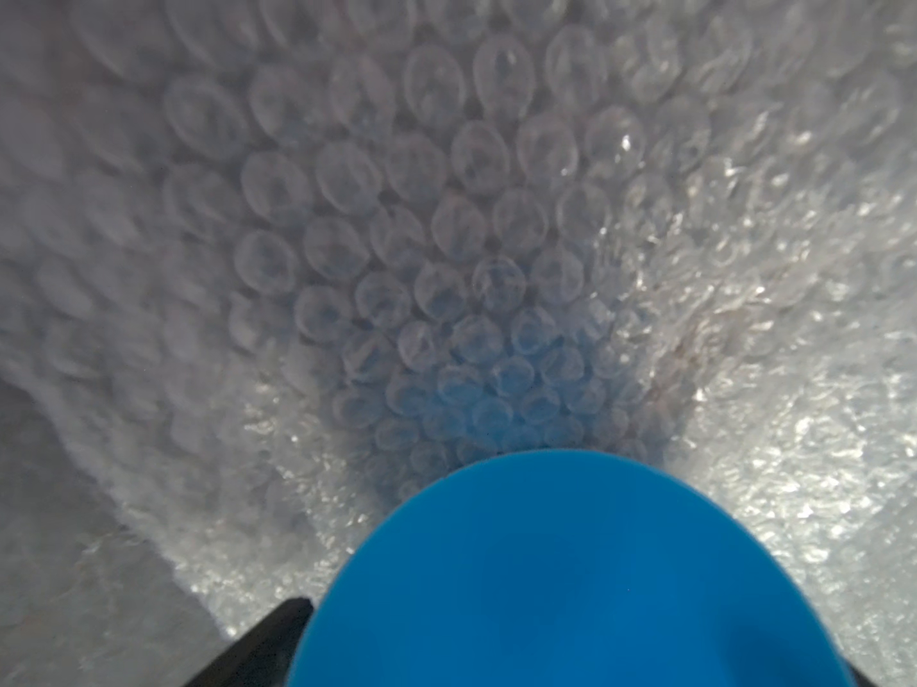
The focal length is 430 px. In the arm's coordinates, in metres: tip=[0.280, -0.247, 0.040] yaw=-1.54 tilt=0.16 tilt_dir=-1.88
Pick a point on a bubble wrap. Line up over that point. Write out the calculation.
Bubble wrap: pixel (331, 249)
Spot straight below the gripper: (503, 530)
Offset right in the image ≈ -0.030 m
Offset up in the image ≈ 0.072 m
Image right, in the arm's axes = (cos(yaw), sin(yaw)) = (cos(-1.54), sin(-1.54)) = (0.031, -1.000)
Image up, in the arm's axes = (-sin(yaw), cos(yaw)) = (1.000, 0.031)
Move = offset right × image right + offset up × image up = -0.030 × (0.031, -1.000) + 0.072 × (1.000, 0.031) = (0.071, 0.032) m
Target = tip + move = (0.280, -0.247) + (0.071, 0.032) = (0.351, -0.215) m
Length of the move = √(0.071² + 0.032²) = 0.078 m
Lined up before moving (within 0.02 m)? 0.078 ≥ 0.02, so no
